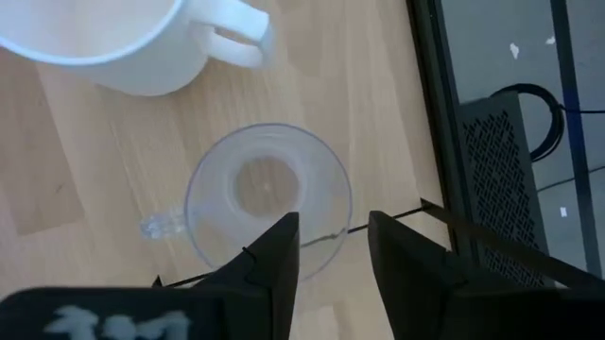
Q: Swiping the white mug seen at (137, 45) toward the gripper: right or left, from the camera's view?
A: Right
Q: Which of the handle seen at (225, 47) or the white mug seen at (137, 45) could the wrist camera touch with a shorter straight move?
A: The white mug
